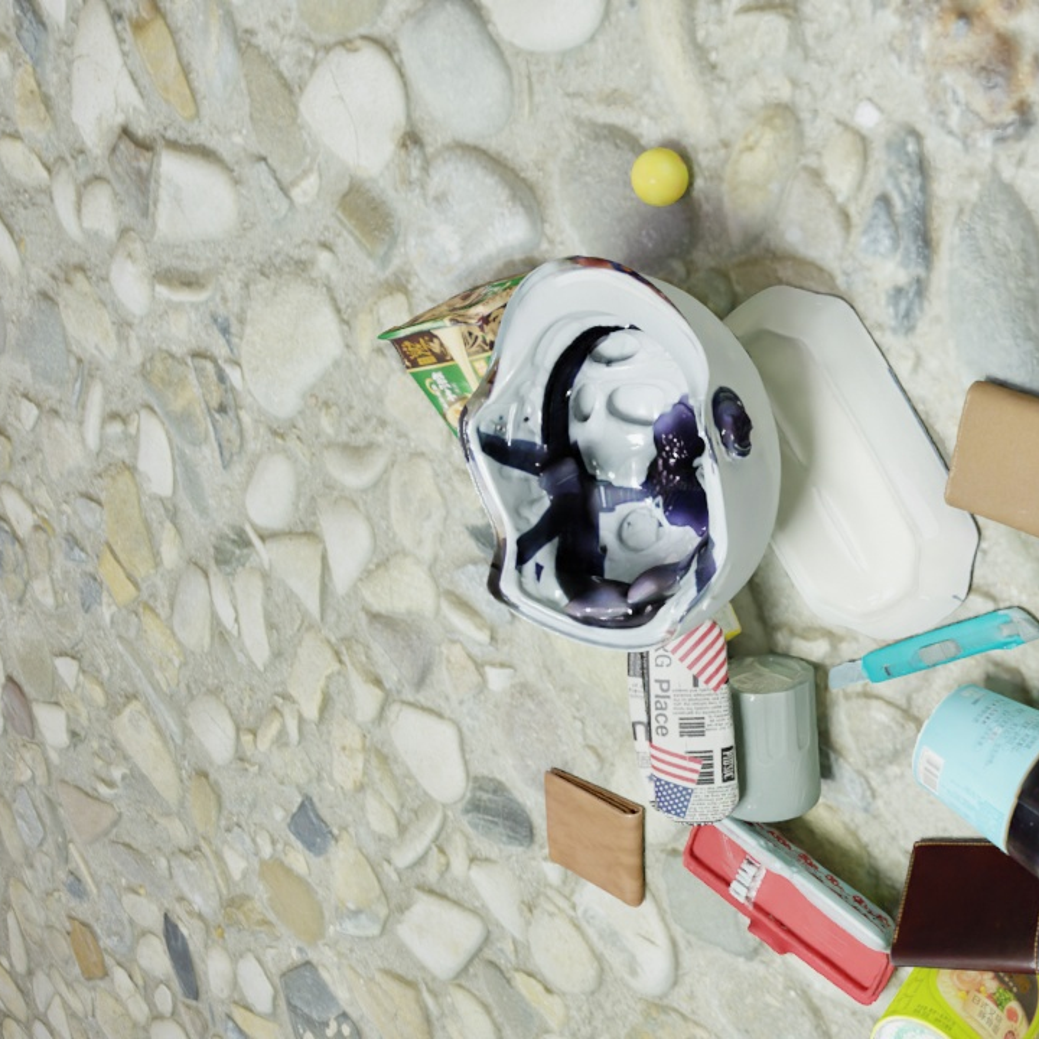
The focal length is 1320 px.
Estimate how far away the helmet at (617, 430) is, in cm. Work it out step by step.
Edges: (613, 260), (613, 650)
Actual span ~ 26.5 cm
Apparent span = 650 - 260 = 390 px
Distance from the camera = focal length * actual span / apparent span = 1320 * 26.5 / 390 = 89.7 cm
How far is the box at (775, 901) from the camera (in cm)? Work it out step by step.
Edges: (691, 828), (891, 977)
Actual span ~ 19.7 cm
Apparent span = sqrt((891 - 691)**2 + (977 - 828)**2) = 249 px
Distance from the camera = focal length * actual span / apparent span = 1320 * 19.7 / 249 = 104.4 cm
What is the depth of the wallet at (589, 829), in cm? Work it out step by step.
Edges: (548, 769), (640, 904)
Actual span ~ 14.9 cm
Apparent span = sqrt((640 - 548)**2 + (904 - 769)**2) = 163 px
Distance from the camera = focal length * actual span / apparent span = 1320 * 14.9 / 163 = 120.7 cm
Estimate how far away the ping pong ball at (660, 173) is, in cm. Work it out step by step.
Edges: (629, 176), (691, 176)
Actual span ~ 4.4 cm
Apparent span = 691 - 629 = 62 px
Distance from the camera = focal length * actual span / apparent span = 1320 * 4.4 / 62 = 93.7 cm
